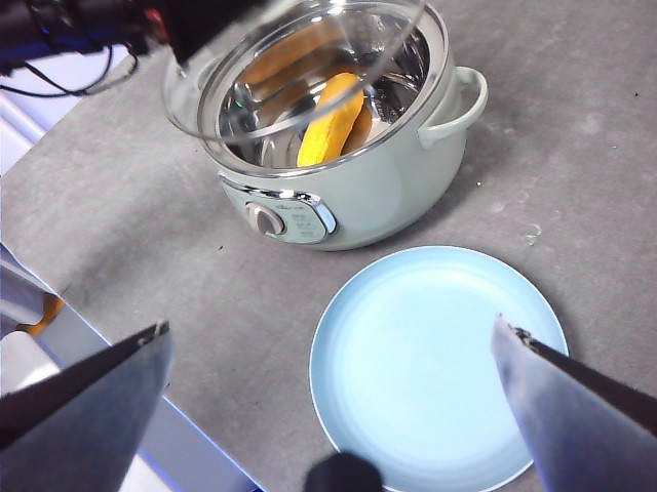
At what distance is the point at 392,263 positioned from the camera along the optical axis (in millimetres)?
423

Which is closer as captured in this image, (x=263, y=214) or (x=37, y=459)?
(x=37, y=459)

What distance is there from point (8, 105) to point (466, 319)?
4.762ft

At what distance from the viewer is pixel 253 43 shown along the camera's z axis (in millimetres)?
475

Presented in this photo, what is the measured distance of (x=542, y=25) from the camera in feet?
1.783

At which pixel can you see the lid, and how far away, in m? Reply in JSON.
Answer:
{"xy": [298, 60], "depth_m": 0.495}

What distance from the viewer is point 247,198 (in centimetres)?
40.3

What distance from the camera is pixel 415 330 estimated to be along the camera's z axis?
0.399 metres

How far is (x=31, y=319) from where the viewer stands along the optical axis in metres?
1.545

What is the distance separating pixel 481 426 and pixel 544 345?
260mm

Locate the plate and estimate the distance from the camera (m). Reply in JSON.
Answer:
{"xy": [435, 364], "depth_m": 0.379}

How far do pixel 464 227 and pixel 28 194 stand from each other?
2.149 feet

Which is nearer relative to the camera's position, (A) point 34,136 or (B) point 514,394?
(B) point 514,394

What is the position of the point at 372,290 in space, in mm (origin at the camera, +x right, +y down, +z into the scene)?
(32, 42, 424)

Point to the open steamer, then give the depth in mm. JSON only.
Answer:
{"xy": [380, 194], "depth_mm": 385}

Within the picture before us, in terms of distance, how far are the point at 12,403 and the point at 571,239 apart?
41.3 centimetres

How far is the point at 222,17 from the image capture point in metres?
0.361

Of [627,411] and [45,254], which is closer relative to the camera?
[627,411]

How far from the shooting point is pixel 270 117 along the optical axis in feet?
1.650

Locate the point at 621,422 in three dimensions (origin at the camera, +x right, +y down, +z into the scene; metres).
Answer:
(0.052, 0.032, 0.084)

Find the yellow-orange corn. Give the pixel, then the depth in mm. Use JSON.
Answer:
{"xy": [331, 119], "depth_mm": 452}
